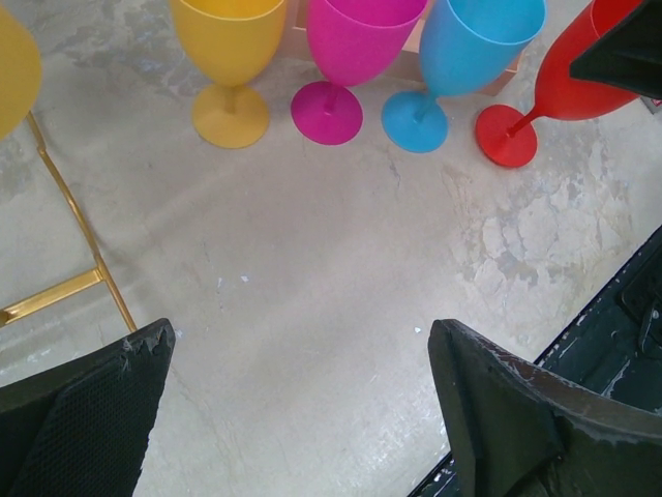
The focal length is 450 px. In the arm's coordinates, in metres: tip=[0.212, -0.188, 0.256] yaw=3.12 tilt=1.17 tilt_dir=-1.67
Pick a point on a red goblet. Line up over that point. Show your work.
Red goblet: pixel (572, 98)
Where the gripper would land: (270, 374)
Offset right in the image ~ 0.229 m
Offset up in the image ~ 0.215 m
Image right, in the arm's axes = (cos(yaw), sin(yaw)) = (cos(3.12), sin(3.12)) = (-1.000, 0.022)
Image up, in the arm's axes = (-sin(yaw), cos(yaw)) = (-0.022, -1.000)
Move = offset right * image right + offset up * image up = 0.229 * (-1.000, 0.022) + 0.215 * (-0.022, -1.000) = (-0.234, -0.210) m
Target = tip + move = (0.212, -0.188) + (-0.234, -0.210) = (-0.022, -0.398) m
Distance to move = sqrt((-0.234)**2 + (-0.210)**2) = 0.314 m
Lined up already (within 0.02 m)? 0.314 >= 0.02, so no
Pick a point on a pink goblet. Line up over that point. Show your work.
Pink goblet: pixel (358, 28)
Where the gripper would land: (270, 374)
Offset right in the image ~ 0.038 m
Offset up in the image ~ 0.213 m
Image right, in the arm's axes = (cos(yaw), sin(yaw)) = (cos(3.12), sin(3.12)) = (-1.000, 0.022)
Image up, in the arm's axes = (-sin(yaw), cos(yaw)) = (-0.022, -1.000)
Move = offset right * image right + offset up * image up = 0.038 * (-1.000, 0.022) + 0.213 * (-0.022, -1.000) = (-0.043, -0.212) m
Target = tip + move = (0.212, -0.188) + (-0.043, -0.212) = (0.169, -0.400) m
Distance to move = sqrt((-0.043)**2 + (-0.212)**2) = 0.216 m
Lined up already (within 0.02 m)? 0.216 >= 0.02, so no
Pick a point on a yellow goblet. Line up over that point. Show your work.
Yellow goblet: pixel (228, 30)
Where the gripper would land: (270, 374)
Offset right in the image ~ -0.046 m
Offset up in the image ~ 0.199 m
Image right, in the arm's axes = (cos(yaw), sin(yaw)) = (cos(3.12), sin(3.12)) = (-1.000, 0.022)
Image up, in the arm's axes = (-sin(yaw), cos(yaw)) = (-0.022, -1.000)
Move = offset right * image right + offset up * image up = -0.046 * (-1.000, 0.022) + 0.199 * (-0.022, -1.000) = (0.042, -0.200) m
Target = tip + move = (0.212, -0.188) + (0.042, -0.200) = (0.254, -0.388) m
Distance to move = sqrt(0.042**2 + (-0.200)**2) = 0.204 m
Lined up already (within 0.02 m)? 0.204 >= 0.02, so no
